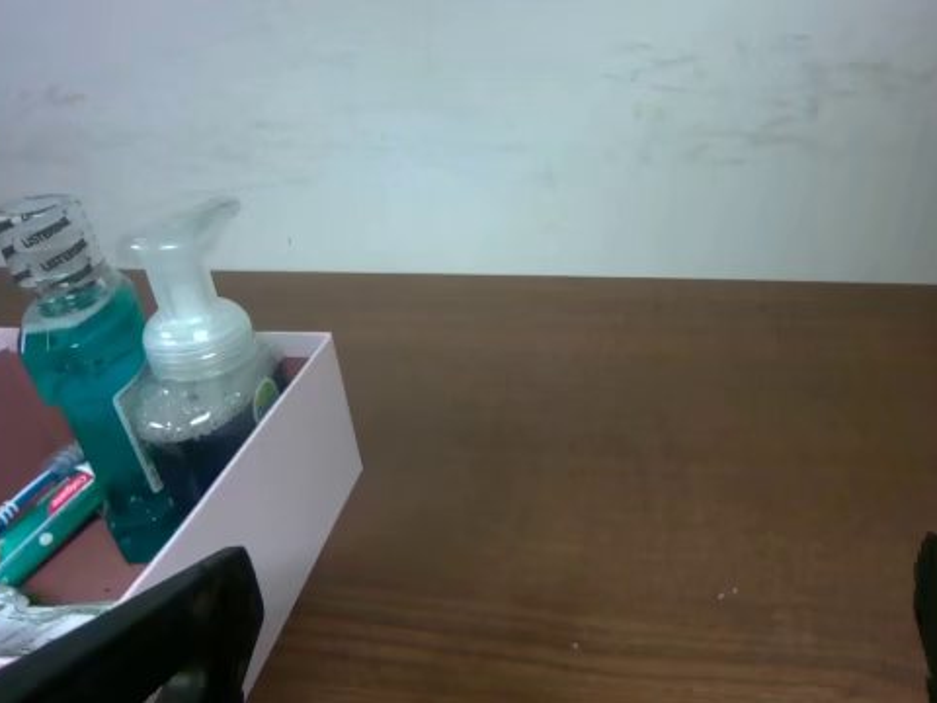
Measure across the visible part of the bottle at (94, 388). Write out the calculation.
True span ~ 17.5 cm
Opposite edges: (48, 195), (136, 561)
Apparent span = sqrt((136 - 48)**2 + (561 - 195)**2) = 376 px
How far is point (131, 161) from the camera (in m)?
0.617
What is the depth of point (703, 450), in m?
0.392
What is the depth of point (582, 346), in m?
0.510
